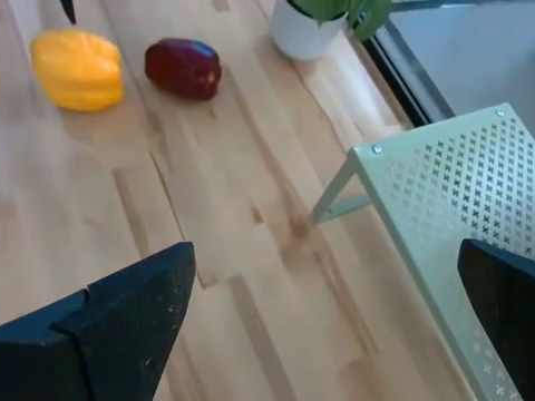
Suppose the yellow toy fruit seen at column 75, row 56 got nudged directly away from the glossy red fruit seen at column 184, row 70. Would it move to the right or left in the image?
left
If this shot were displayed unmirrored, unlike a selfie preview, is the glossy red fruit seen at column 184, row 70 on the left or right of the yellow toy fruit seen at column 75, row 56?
right
